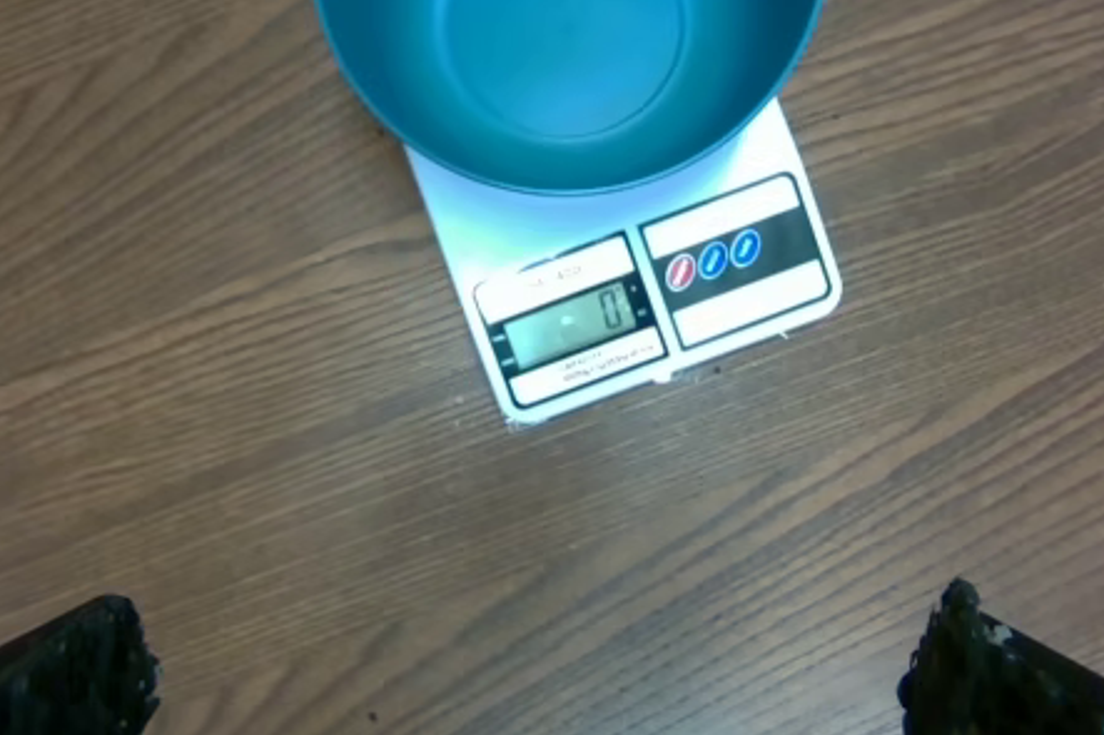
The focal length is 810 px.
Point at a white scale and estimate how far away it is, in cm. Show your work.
Pixel: (629, 282)
Opposite edges: (460, 292), (806, 179)
Span in pixels = sqrt((806 - 460)^2 + (292 - 179)^2) = 364 px
Physical span: about 15.1 cm
Distance = focal length * physical span / span in pixels = 810 * 15.1 / 364 = 33.6 cm
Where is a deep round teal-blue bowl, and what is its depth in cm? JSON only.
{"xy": [569, 43], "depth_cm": 32.9}
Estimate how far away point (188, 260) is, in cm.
36.0
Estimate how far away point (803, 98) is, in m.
0.357
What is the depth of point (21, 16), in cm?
36.6
